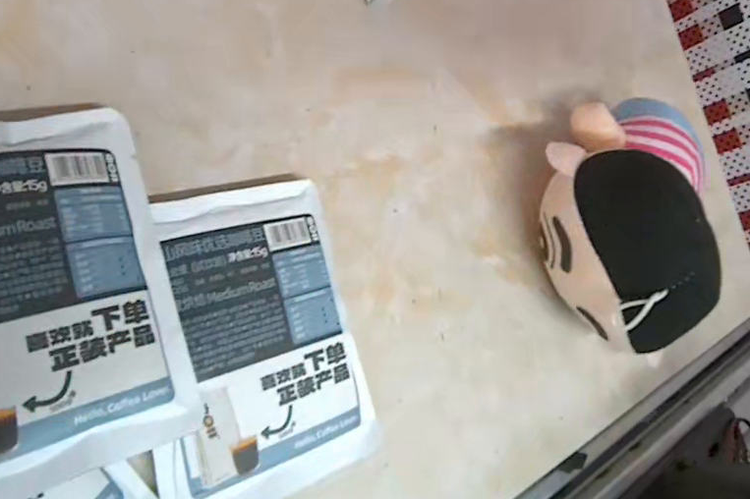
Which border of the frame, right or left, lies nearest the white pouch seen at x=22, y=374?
Left.
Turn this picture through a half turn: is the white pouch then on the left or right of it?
Right.
